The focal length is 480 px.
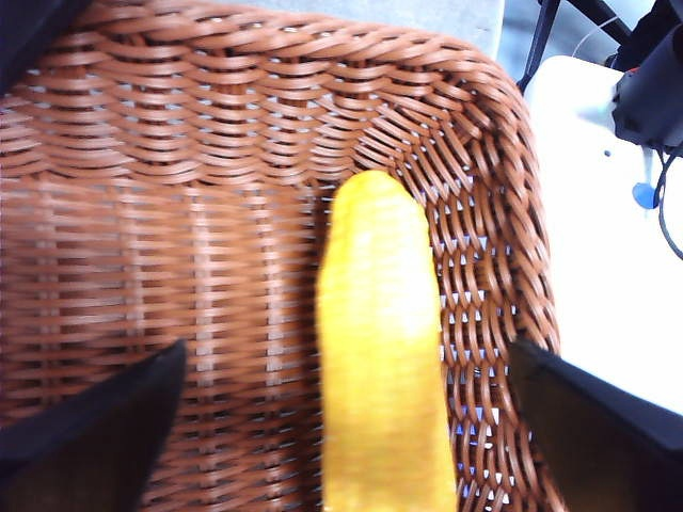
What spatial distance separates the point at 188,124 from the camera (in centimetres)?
19.4

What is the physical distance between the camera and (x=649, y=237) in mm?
314

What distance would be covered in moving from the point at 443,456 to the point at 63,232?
0.167m

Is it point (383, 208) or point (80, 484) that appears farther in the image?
point (383, 208)

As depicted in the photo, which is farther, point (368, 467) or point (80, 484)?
point (368, 467)

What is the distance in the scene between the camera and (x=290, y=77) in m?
0.189

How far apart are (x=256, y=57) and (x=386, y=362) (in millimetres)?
122

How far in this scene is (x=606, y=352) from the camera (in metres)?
0.284

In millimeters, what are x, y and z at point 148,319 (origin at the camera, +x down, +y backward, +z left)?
(25, -191, 79)

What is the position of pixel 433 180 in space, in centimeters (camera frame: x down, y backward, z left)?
(-3.4, -21.7, -3.8)

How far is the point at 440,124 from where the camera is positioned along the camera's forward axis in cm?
20.8

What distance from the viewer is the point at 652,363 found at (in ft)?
0.944

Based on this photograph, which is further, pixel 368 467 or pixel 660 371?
pixel 660 371

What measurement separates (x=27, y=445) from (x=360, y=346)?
11.6cm

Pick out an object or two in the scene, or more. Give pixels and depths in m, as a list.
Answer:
- basket (161,213): 0.203 m

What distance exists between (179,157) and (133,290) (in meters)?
0.057

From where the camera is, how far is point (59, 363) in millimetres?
177

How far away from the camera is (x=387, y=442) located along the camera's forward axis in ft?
0.570
